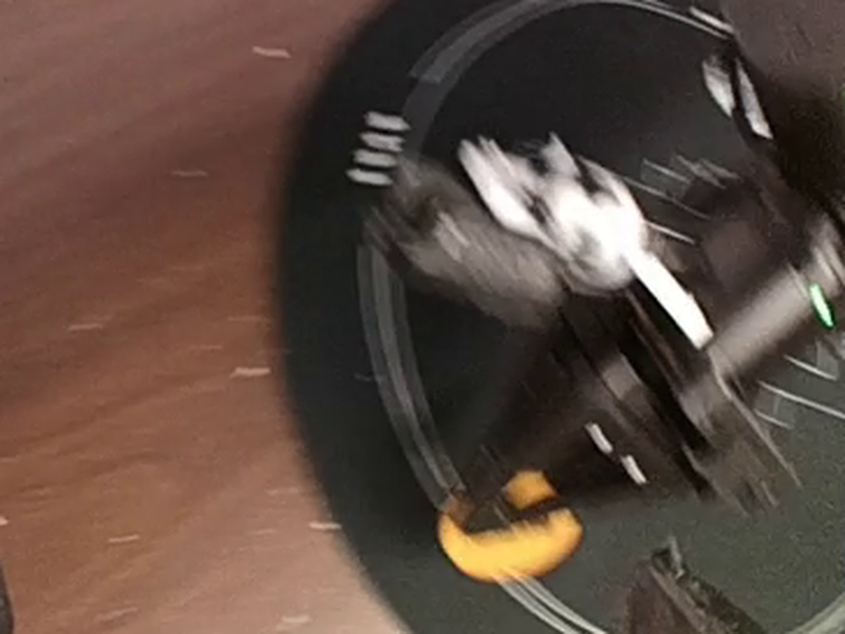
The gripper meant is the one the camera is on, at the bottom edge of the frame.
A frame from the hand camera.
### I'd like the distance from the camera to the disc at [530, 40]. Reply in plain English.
It's roughly 42.2 cm from the lens.

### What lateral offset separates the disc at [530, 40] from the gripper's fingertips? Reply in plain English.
Estimate: 11.9 cm right.

